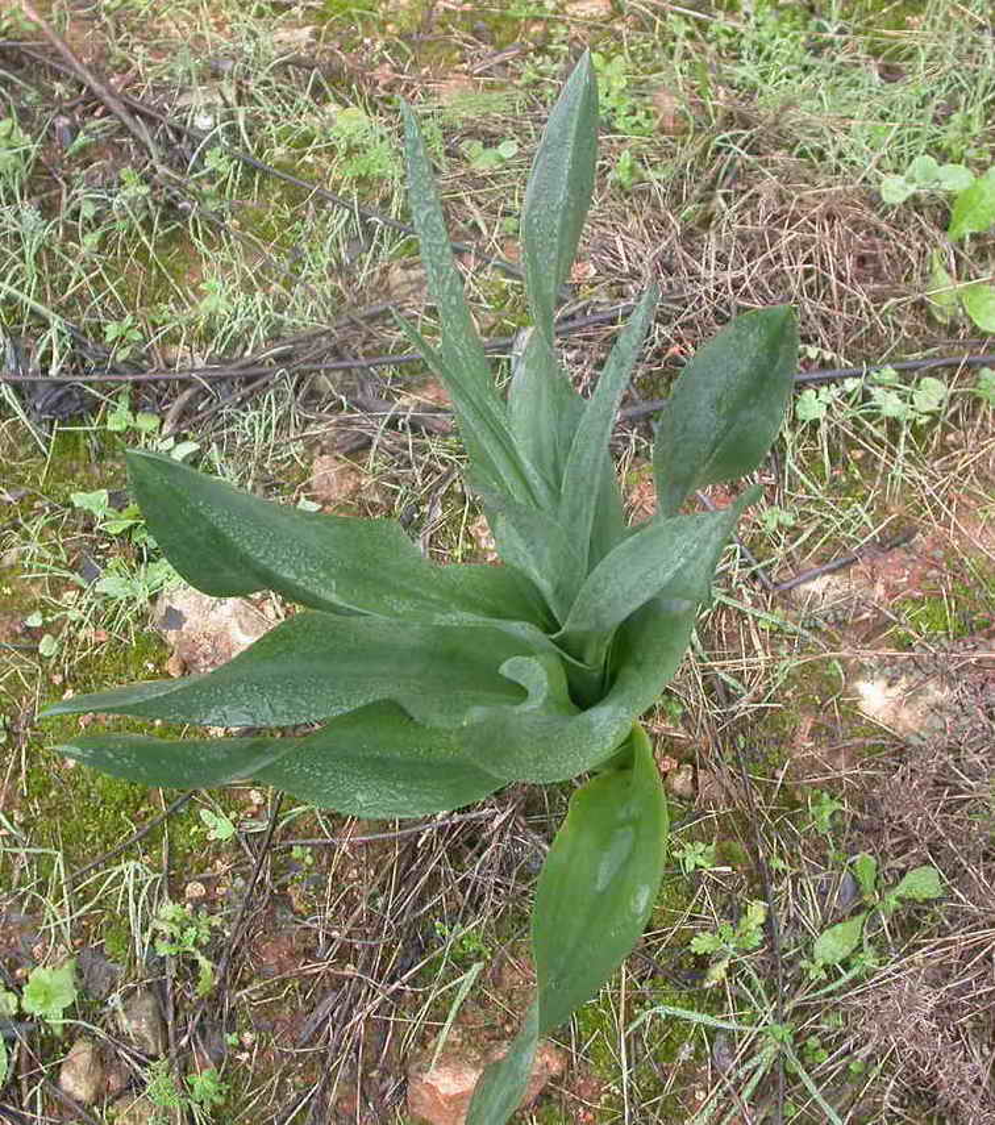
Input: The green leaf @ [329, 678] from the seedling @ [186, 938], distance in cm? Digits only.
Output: 21.5
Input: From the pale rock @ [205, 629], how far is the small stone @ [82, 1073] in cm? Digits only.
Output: 20.2
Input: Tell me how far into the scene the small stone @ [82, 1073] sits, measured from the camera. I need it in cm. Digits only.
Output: 70.5
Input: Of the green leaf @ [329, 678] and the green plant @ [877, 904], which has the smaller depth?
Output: green leaf
